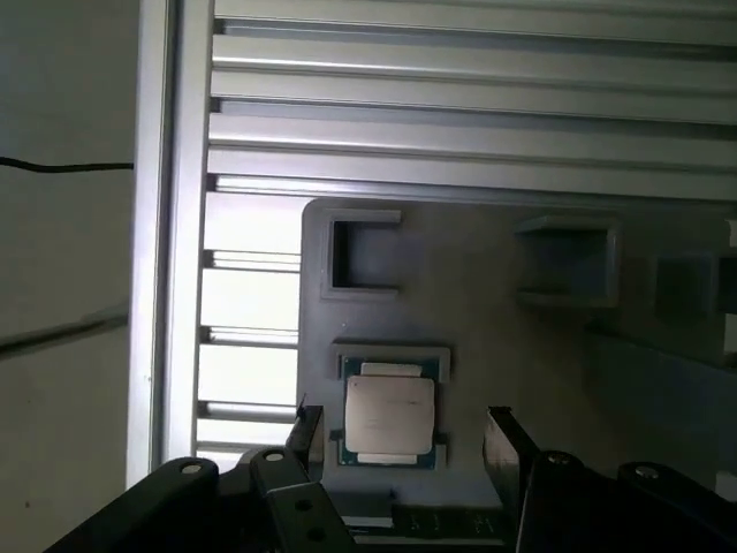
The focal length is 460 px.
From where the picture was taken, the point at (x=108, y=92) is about 41.6 inches away.
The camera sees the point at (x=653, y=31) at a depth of 9.1 inches.
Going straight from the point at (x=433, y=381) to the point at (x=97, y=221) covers 43.1 inches.
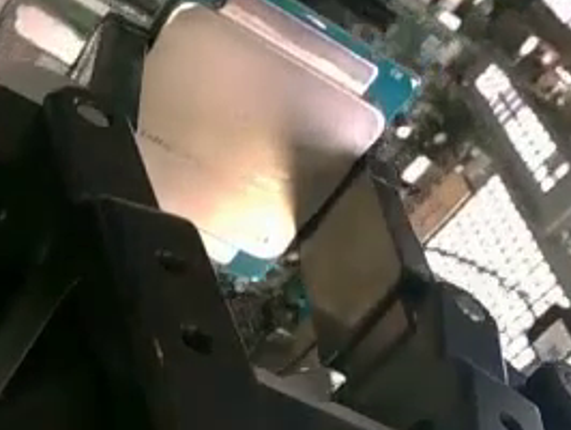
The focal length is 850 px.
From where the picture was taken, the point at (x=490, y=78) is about 13.4 inches away.
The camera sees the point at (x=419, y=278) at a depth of 5.0 inches.
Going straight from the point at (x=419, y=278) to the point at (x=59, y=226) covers 2.2 inches.
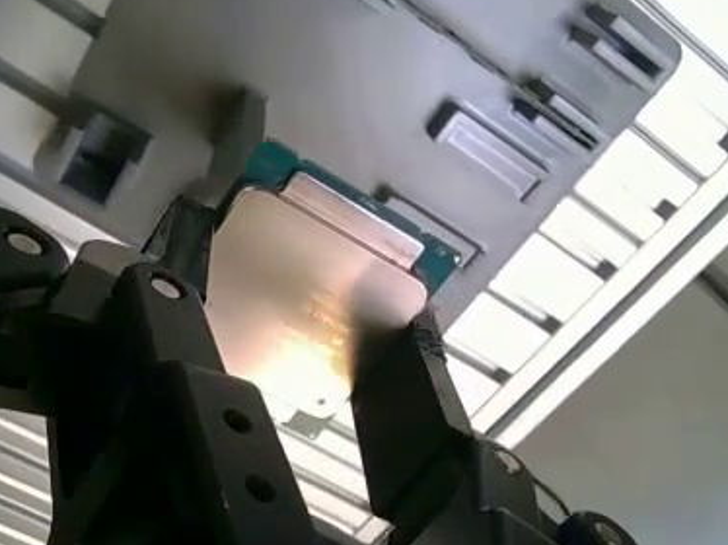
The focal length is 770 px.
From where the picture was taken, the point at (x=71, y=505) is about 3.5 inches away.
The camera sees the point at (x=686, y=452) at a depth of 63.6 inches.
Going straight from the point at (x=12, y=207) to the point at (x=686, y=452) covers 61.2 inches.
